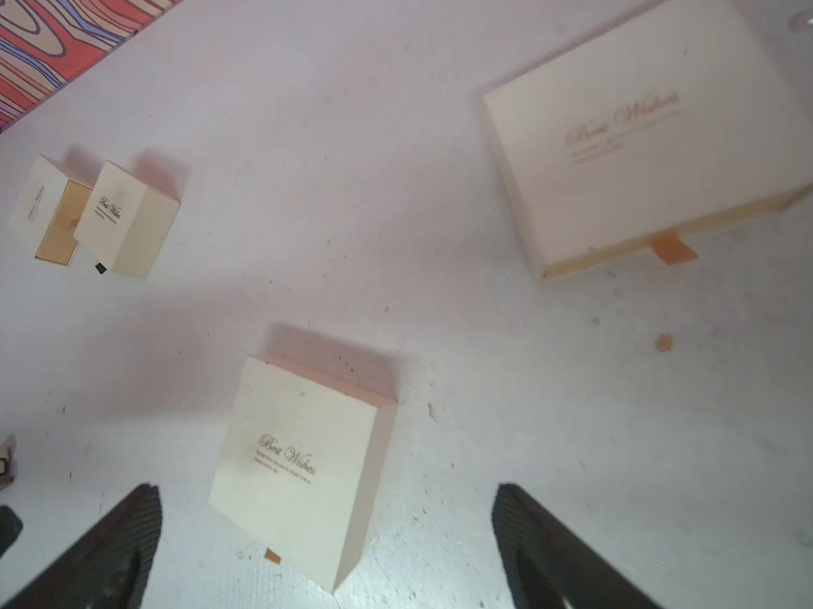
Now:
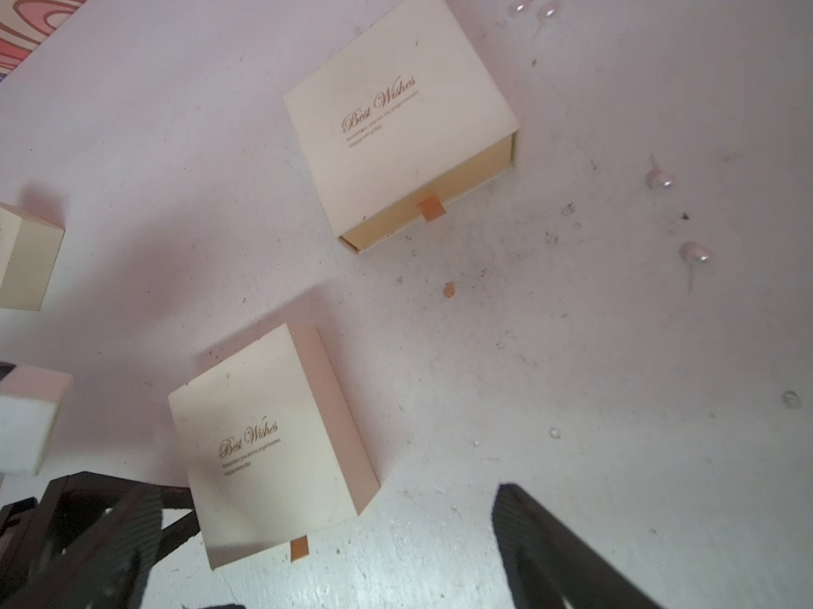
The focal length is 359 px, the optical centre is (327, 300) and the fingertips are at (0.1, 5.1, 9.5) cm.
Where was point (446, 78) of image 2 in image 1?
[729, 102]
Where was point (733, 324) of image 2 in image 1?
out of view
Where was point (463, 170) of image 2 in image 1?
[731, 212]
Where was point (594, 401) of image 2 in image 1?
out of view
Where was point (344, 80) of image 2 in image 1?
[574, 85]
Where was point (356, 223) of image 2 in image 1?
[576, 254]
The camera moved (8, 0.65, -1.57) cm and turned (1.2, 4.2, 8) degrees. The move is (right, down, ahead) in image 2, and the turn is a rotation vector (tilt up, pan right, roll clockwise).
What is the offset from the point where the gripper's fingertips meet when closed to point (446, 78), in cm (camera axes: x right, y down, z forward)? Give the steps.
Match in image 1: (729, 102)
Lens distortion: small
Without the rotation = (729, 102) rotated by (-1.2, -4.2, -8) degrees = (643, 78)
Disparity in x = 643 - 446 = 197 px
Pixels from centre = 643 - 327 = 316 px
Depth = (focal length · move right - pixels from centre · move ahead) / disparity = (359 · 8 - 316 · (-1.57)) / 197 = (2872 - (-496.12)) / 197 = 3368.12 / 197 = 17.1 cm
Right of the camera ≈ 5.7 cm
Down from the camera ≈ -9.9 cm
From the fingertips = (right, down, depth) - fingertips = (5.7, -9.9, 17.1) - (0.1, 5.1, 9.5) = (5.6, -15.0, 7.6) cm
Between the fingers? no
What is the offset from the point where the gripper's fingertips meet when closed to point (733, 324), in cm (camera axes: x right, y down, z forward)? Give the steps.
Match in image 1: out of view, so can't triangulate
Depth by eye ≈ 14.6 cm
Right of the camera = (x - centre x) · depth / focal length = (733 - 327) · 14.6 / 359 = 16.5 cm
Down from the camera = (y - centre y) · depth / focal length = (324 - 300) · 14.6 / 359 = 1.0 cm
From the fingertips = (right, down, depth) - fingertips = (16.5, 1.0, 14.6) - (0.1, 5.1, 9.5) = (16.4, -4.1, 5.1) cm
Between the fingers? no
